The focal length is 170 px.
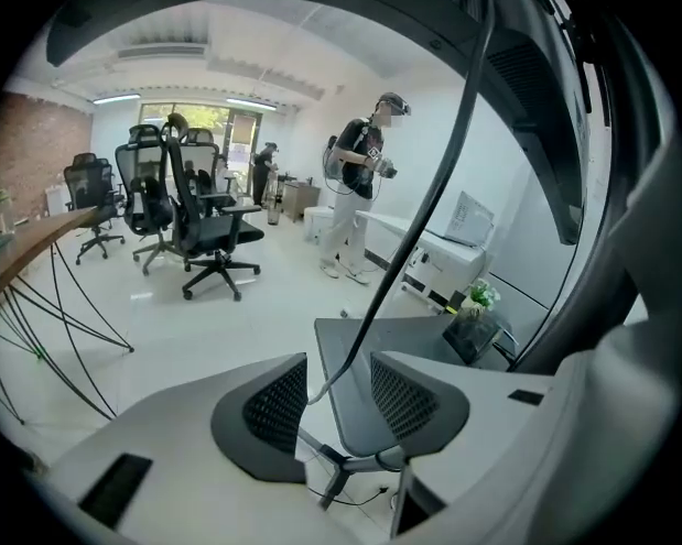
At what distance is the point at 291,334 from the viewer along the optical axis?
0.981 m

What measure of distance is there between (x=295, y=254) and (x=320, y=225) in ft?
2.310

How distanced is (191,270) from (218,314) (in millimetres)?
638

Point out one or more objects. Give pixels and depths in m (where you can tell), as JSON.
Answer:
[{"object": "standing person", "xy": [360, 189], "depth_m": 1.323}, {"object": "cable", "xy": [379, 292]}]

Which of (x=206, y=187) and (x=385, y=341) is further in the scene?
(x=206, y=187)

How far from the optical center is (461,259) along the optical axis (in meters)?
0.515

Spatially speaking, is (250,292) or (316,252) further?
(316,252)

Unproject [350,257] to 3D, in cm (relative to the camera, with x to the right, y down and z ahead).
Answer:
(10.3, -16.0, 171.3)

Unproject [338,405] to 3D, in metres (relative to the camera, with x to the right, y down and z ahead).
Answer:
(-0.002, 0.169, 0.178)

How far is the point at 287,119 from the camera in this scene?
3.681 meters

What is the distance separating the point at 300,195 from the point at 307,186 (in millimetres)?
245

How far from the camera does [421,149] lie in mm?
1602

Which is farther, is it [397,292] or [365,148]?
[397,292]

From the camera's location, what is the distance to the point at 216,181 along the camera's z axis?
54.20 inches

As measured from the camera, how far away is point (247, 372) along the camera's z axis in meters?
0.074

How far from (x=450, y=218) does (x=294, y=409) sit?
0.918 meters

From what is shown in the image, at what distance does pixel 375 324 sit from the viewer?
1.146 feet

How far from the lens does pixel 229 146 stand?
3526 mm
